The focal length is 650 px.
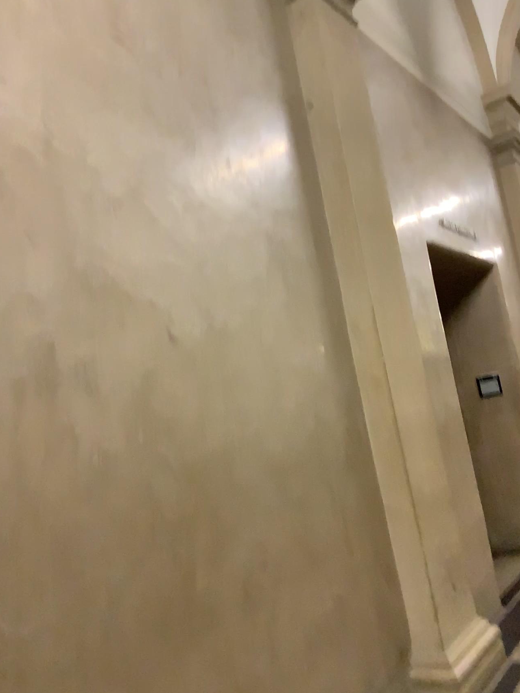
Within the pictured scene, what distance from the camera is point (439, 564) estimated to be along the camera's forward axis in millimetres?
3459

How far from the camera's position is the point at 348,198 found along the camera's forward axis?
11.9ft

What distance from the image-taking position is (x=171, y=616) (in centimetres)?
213

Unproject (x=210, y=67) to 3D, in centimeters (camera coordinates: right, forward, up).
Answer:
(-23, 302, 129)

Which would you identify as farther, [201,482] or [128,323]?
[201,482]

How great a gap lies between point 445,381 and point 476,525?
0.96 m

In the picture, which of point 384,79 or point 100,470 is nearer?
point 100,470

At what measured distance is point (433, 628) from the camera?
11.0ft

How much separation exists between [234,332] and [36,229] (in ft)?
3.27

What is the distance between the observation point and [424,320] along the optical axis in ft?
13.8

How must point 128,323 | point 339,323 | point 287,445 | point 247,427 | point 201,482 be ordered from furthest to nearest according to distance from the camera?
point 339,323
point 287,445
point 247,427
point 201,482
point 128,323

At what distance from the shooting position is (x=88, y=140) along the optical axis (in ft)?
7.49

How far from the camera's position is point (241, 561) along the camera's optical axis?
2477mm

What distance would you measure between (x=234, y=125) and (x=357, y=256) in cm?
97

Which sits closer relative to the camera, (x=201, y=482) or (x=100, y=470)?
(x=100, y=470)

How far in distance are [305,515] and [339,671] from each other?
2.24 ft

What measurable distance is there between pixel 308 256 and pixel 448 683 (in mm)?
2260

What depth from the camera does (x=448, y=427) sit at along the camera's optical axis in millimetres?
4247

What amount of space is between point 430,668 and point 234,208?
247cm

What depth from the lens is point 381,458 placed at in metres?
3.42

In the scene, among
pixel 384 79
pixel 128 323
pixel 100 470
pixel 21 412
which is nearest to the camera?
pixel 21 412

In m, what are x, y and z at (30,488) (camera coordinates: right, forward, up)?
(-0.64, 1.82, -0.40)

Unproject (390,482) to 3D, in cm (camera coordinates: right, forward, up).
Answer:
(69, 339, -71)
